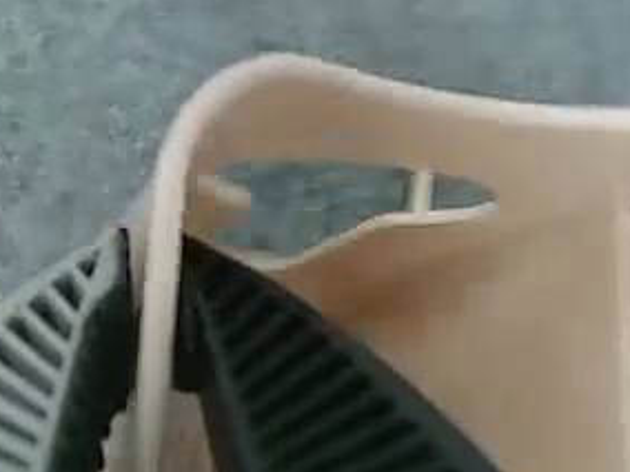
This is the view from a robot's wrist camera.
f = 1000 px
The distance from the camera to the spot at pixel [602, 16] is 0.41 m.
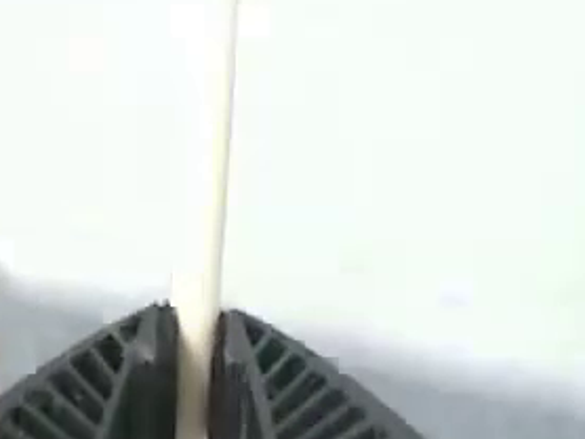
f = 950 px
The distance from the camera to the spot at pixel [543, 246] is 0.43 m.
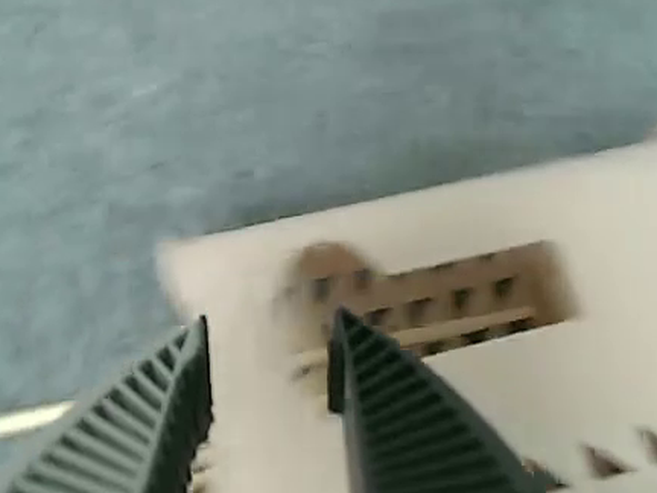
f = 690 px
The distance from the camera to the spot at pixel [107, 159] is 0.26 m.
